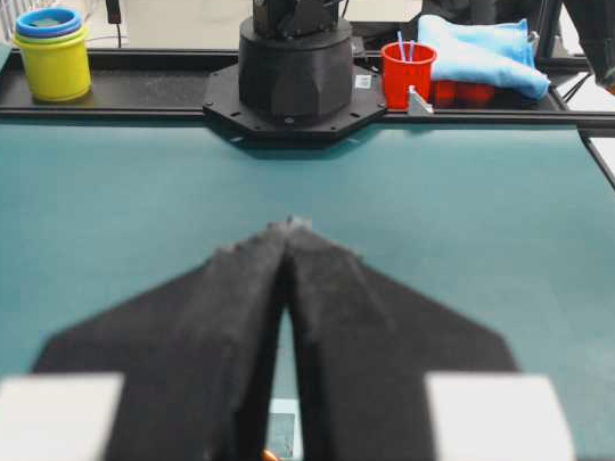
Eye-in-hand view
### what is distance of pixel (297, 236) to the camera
The distance from the camera to pixel (297, 236) is 10.9 cm.

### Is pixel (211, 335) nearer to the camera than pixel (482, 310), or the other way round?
Comparing pixel (482, 310) with pixel (211, 335), the nearer to the camera is pixel (211, 335).

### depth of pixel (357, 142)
The distance between the lens and pixel (357, 142) is 73.3 cm.

